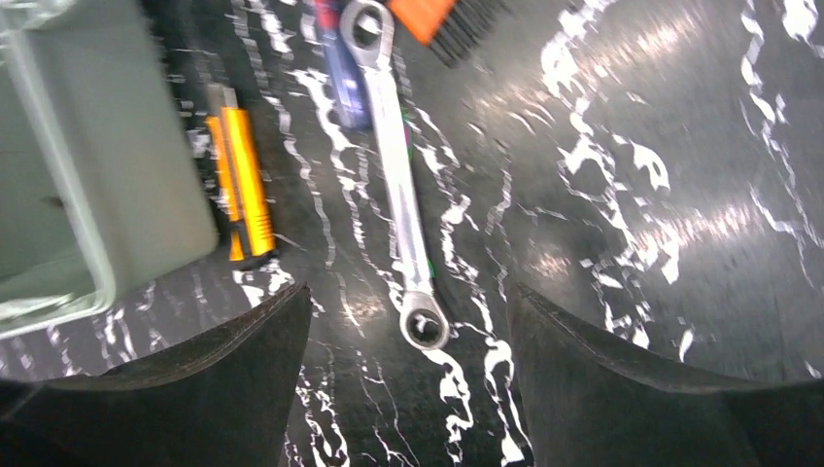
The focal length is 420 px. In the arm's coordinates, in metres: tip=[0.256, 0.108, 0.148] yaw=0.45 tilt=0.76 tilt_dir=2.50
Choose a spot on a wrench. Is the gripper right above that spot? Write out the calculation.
Wrench: at (398, 186)
Where the gripper would land: (483, 223)
Offset right in the image ≈ -0.057 m
Offset up in the image ≈ 0.023 m
Image right, in the arm's axes = (cos(yaw), sin(yaw)) = (cos(0.45), sin(0.45)) = (0.900, 0.435)
Image up, in the arm's axes = (-sin(yaw), cos(yaw)) = (-0.435, 0.900)
Move = offset right · image right + offset up · image up = -0.057 · (0.900, 0.435) + 0.023 · (-0.435, 0.900) = (-0.061, -0.004) m
New position = tip + move = (0.256, 0.108) + (-0.061, -0.004) = (0.195, 0.104) m
Length of the move = √((-0.061)² + (-0.004)²) = 0.061 m
Lined up (within 0.02 m)? 0.061 ≥ 0.02, so no
